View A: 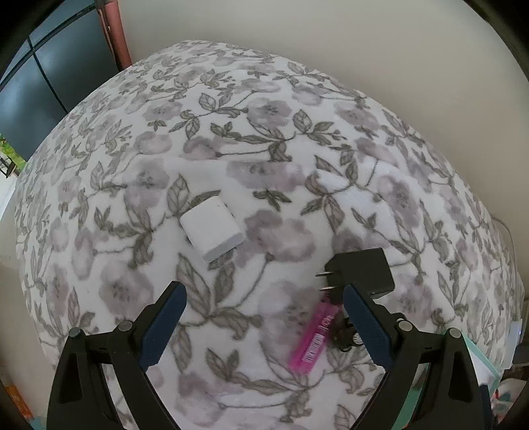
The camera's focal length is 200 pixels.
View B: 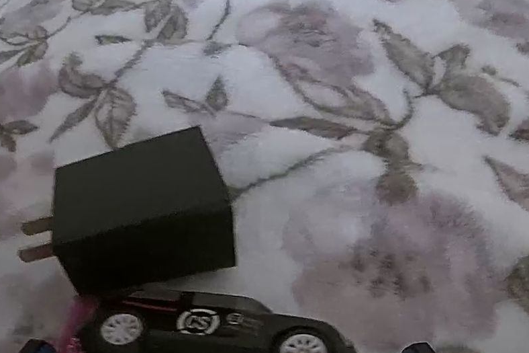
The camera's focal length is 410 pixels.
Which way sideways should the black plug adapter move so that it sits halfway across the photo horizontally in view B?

right

